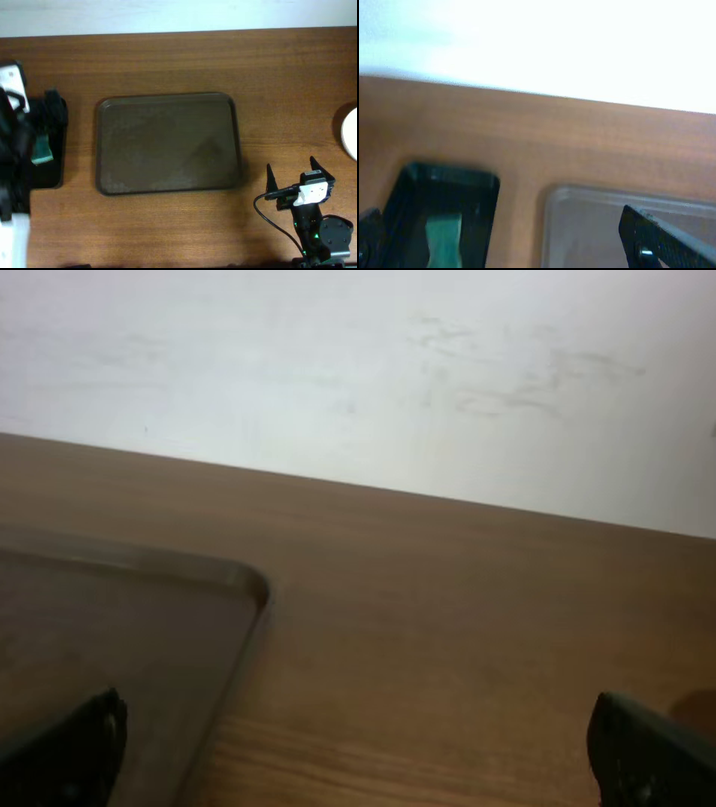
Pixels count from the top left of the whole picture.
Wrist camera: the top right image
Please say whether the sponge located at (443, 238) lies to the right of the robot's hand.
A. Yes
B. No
B
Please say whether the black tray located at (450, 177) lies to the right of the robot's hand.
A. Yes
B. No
B
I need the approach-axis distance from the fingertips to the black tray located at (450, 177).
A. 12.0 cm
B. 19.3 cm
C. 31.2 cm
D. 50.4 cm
C
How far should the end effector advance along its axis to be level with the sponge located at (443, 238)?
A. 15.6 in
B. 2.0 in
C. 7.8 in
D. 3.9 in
C
